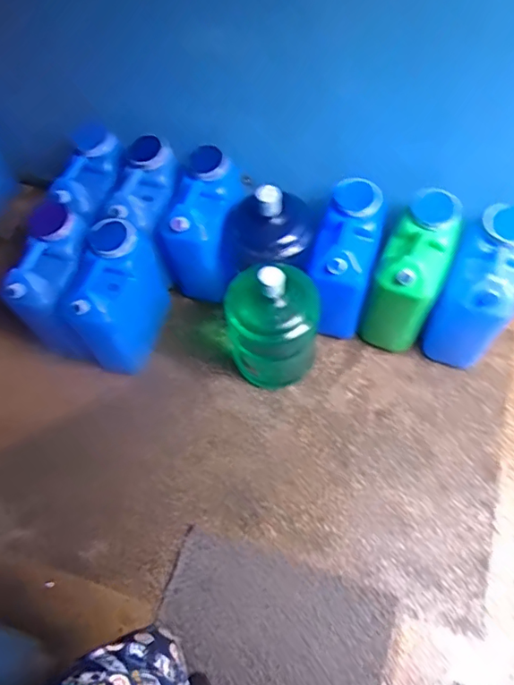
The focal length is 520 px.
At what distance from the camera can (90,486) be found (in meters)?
1.572

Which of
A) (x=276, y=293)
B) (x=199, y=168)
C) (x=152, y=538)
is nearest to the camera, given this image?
(x=276, y=293)

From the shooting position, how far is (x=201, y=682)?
1.126 m

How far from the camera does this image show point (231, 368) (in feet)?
5.911

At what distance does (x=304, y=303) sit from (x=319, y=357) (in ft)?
1.244

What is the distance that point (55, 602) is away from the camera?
1.442m

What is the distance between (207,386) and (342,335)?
0.468m

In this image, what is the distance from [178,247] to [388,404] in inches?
32.88

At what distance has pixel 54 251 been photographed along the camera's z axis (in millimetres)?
1513

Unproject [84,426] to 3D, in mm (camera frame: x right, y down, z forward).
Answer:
(-553, 269, 1676)

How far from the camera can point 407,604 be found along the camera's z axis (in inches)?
54.76

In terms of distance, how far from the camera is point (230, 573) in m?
1.450

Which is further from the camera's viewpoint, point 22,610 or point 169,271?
point 169,271

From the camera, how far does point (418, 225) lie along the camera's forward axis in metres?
1.450

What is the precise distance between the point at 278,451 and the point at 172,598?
49.9cm

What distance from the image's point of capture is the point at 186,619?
1390 millimetres

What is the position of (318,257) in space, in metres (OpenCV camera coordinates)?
(0.178, -0.245, 1.514)

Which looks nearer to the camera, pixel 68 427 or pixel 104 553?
pixel 104 553

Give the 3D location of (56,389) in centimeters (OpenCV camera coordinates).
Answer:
(-65.2, 15.3, 170.1)

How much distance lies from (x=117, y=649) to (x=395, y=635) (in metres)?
0.929

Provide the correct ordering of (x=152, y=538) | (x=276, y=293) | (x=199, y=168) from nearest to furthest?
(x=276, y=293) < (x=152, y=538) < (x=199, y=168)

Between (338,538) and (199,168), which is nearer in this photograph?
(338,538)

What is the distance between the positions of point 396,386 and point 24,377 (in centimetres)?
120.5
